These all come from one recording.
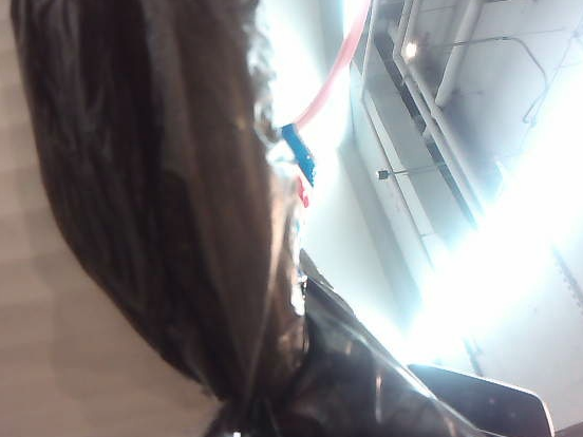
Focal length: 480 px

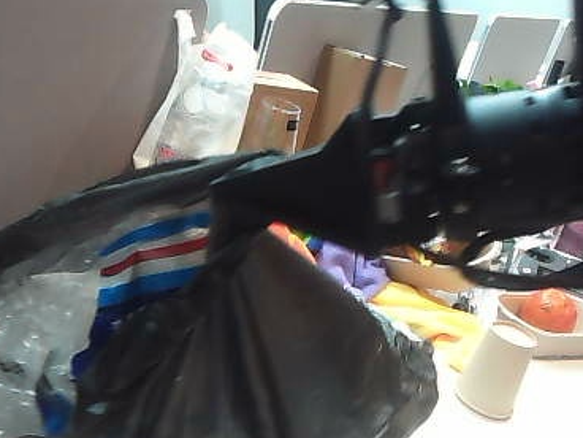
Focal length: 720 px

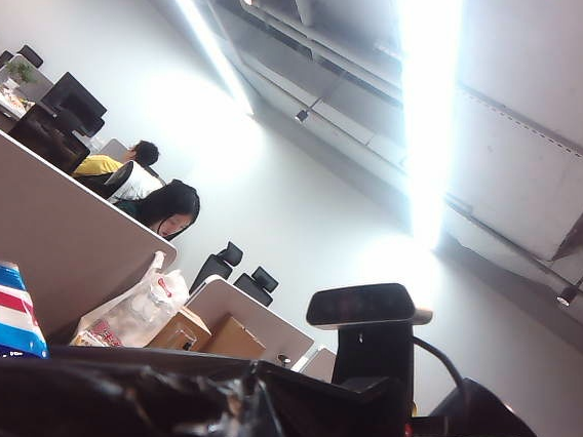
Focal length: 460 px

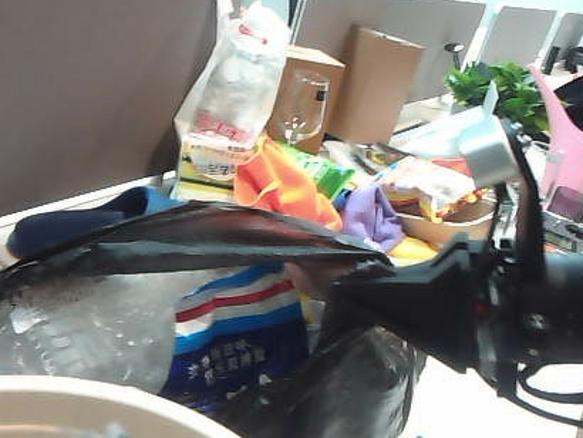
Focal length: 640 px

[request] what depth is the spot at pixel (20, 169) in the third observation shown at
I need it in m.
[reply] 0.69 m
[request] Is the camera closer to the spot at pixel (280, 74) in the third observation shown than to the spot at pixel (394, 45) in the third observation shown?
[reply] nope
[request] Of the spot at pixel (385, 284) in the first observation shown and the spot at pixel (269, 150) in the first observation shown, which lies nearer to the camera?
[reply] the spot at pixel (269, 150) in the first observation shown
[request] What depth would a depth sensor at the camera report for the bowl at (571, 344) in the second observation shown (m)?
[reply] 1.05 m
